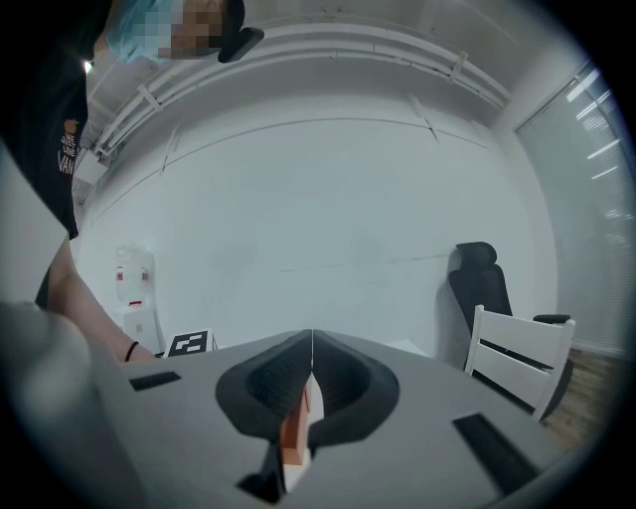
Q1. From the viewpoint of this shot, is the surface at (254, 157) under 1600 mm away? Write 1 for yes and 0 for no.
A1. 1

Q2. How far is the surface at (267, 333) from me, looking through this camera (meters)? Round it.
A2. 0.73 m.

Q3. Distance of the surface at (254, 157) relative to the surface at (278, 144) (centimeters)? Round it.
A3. 19 cm.

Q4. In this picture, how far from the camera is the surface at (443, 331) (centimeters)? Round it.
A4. 68 cm.

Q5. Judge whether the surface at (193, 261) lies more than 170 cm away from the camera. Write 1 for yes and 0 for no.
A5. 0

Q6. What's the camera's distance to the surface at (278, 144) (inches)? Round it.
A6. 36 in.

